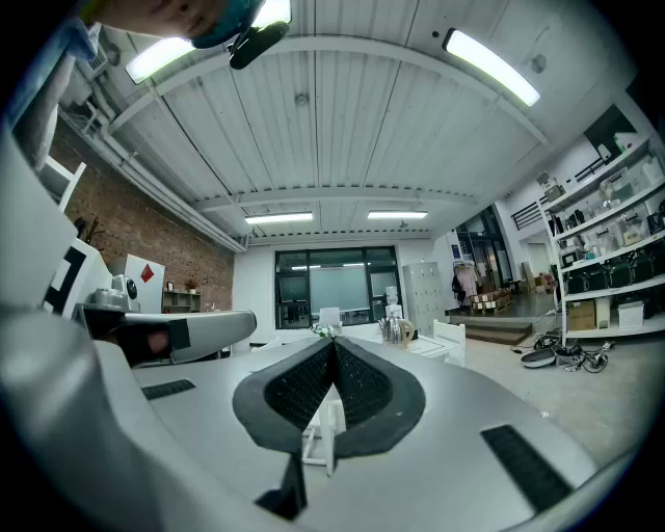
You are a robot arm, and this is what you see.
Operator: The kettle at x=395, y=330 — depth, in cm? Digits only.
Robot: 83.3
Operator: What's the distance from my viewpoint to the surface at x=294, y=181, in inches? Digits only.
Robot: 87.2
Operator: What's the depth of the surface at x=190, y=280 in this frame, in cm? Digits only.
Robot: 228.7
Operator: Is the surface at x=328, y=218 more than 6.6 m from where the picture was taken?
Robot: No.
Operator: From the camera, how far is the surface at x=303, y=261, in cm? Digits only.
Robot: 443.8
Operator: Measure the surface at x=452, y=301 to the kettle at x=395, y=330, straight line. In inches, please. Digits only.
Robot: 173.5
